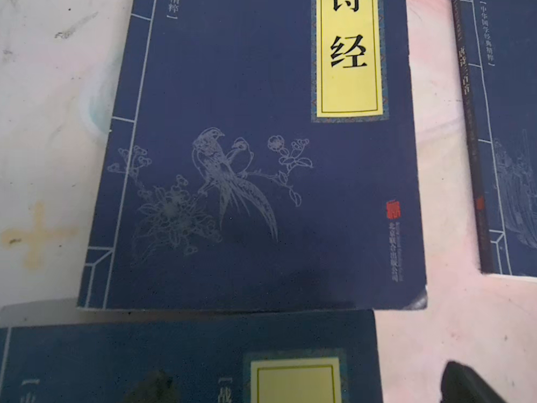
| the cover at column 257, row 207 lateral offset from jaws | 2.1 cm to the left |
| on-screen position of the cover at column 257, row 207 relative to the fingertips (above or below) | above |
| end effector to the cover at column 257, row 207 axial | 6.4 cm |
